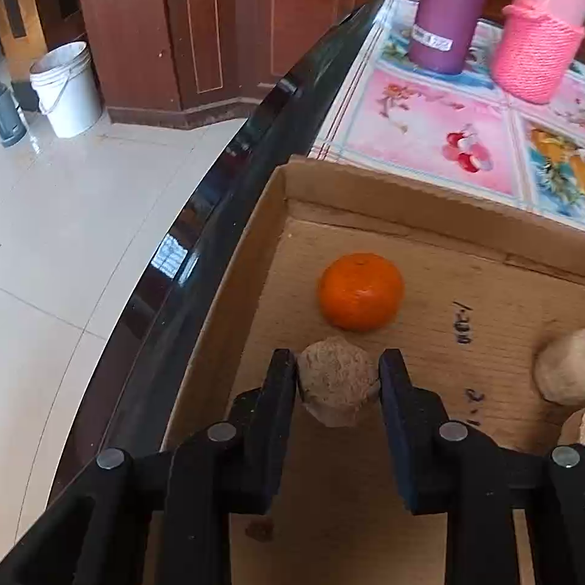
what is distance of the orange at pixel (360, 290) to the camera
(in centimetres)
Answer:
Its depth is about 14.9cm.
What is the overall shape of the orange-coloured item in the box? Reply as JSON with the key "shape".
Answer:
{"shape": "round"}
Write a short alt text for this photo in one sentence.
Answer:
A black two-fingered gripper closes around a rough tan lump in a cardboard box, with a small orange fruit nearby.
How wide is the orange at pixel (360, 290) from the gripper's point of view in centimetres?
Answer:
It's about 3.7cm across.
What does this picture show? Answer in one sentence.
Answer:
It shows a black gripper reaching into a shallow cardboard box holding an orange fruit and tan lumpy items, on a table with a colourful patterned cover in a tiled room.
